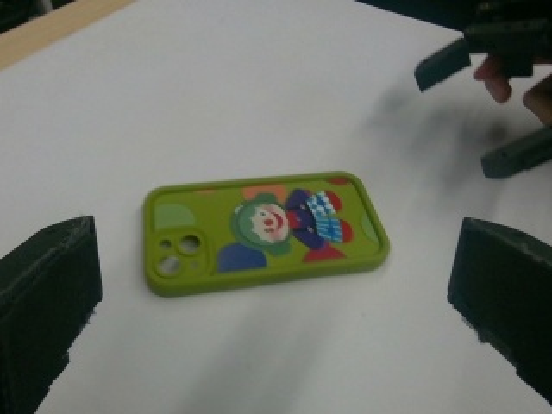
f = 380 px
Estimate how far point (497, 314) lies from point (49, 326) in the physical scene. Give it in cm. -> Just about 9.1 cm.
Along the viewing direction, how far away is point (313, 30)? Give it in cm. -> The camera is 42.5 cm from point (313, 30).
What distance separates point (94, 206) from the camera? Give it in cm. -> 24.4 cm from the camera.
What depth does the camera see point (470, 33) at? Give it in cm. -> 28.3 cm.
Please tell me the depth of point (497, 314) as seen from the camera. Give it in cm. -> Roughly 8.4 cm.
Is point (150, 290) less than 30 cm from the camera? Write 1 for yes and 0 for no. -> 1
